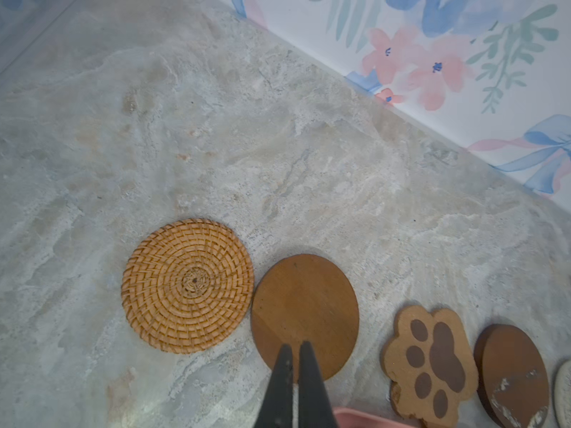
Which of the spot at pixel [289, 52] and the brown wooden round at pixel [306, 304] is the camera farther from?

spot at pixel [289, 52]

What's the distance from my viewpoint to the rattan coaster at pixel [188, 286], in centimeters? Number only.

21.0

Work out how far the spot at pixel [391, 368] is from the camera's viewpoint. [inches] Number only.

9.3

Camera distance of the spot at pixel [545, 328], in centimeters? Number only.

30.8

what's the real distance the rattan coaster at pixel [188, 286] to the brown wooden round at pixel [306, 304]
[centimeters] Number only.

10.7

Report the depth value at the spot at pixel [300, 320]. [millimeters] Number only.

221

